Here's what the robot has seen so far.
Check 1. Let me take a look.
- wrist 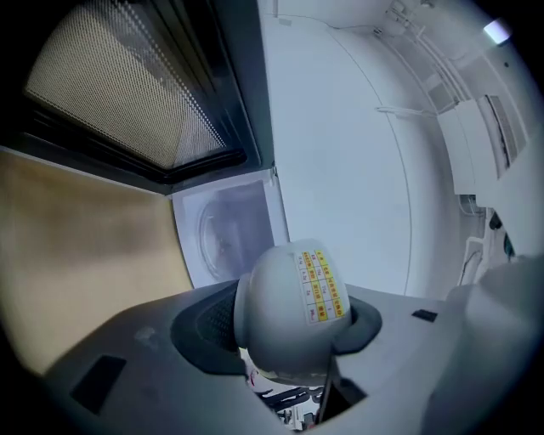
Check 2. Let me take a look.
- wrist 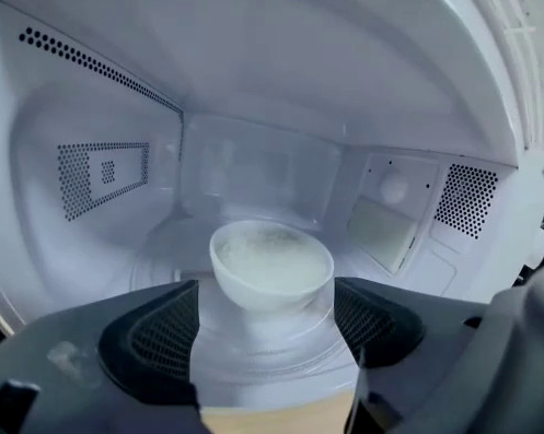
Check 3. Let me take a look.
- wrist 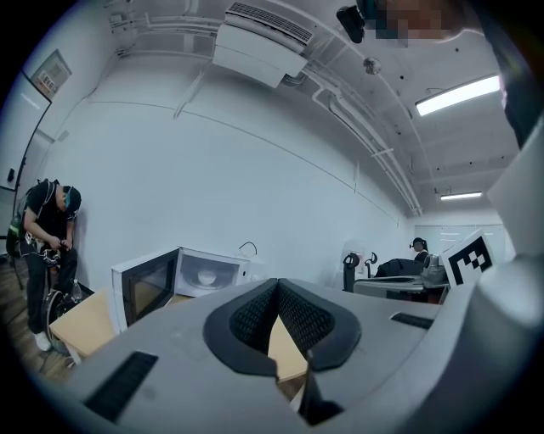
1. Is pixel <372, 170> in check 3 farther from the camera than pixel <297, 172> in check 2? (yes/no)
yes
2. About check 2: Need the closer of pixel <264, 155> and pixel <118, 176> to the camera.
pixel <118, 176>
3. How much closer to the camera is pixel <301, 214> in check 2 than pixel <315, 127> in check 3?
1.250 meters
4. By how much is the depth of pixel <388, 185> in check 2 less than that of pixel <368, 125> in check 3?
1.000 meters
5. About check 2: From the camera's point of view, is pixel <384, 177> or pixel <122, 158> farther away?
pixel <384, 177>
